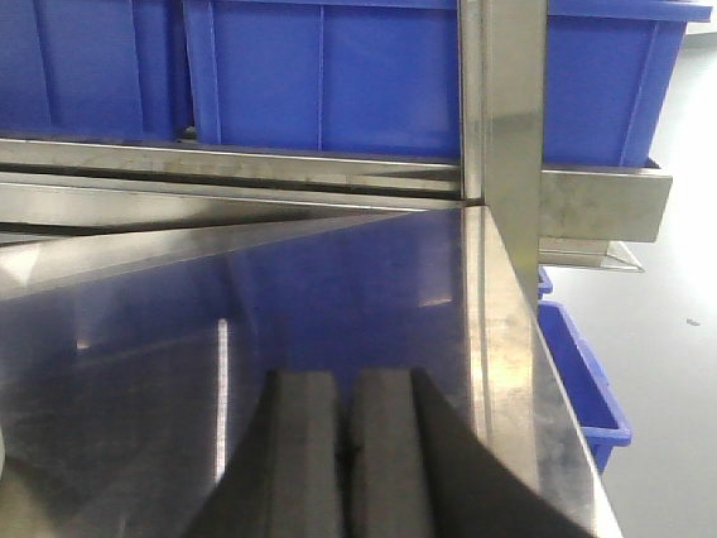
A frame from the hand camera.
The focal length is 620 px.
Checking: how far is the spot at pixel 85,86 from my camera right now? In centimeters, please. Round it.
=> 63 centimeters
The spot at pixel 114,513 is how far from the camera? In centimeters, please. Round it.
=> 26 centimeters
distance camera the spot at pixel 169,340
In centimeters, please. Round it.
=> 37 centimeters
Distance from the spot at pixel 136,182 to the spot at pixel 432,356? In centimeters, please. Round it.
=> 35 centimeters
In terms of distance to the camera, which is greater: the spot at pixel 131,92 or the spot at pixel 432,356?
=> the spot at pixel 131,92
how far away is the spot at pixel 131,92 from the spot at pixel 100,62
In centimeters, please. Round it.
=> 4 centimeters
